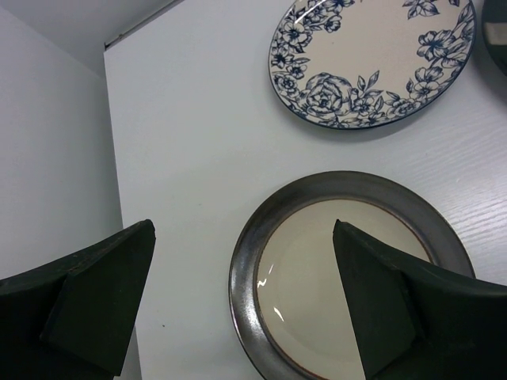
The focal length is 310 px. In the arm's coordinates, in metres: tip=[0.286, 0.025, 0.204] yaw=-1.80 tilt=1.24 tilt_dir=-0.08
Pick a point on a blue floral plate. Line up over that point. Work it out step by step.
Blue floral plate: at (356, 63)
Where the gripper would land: (324, 264)
Gap right in the image ≈ 0.058 m
Gap up in the image ≈ 0.224 m
Image right, in the arm's axes = (cos(yaw), sin(yaw)) = (cos(-1.80), sin(-1.80)) = (-0.227, -0.974)
Image up, in the arm's axes = (-sin(yaw), cos(yaw)) = (0.974, -0.227)
Move = gap right * image right + gap up * image up = 0.058 * (-0.227, -0.974) + 0.224 * (0.974, -0.227) = (0.205, -0.107) m
Target = tip + move = (0.286, 0.025) + (0.205, -0.107) = (0.491, -0.082) m
Distance to move = sqrt(0.205^2 + (-0.107)^2) = 0.231 m
Already lined up (within 0.02 m)? 0.231 >= 0.02, so no
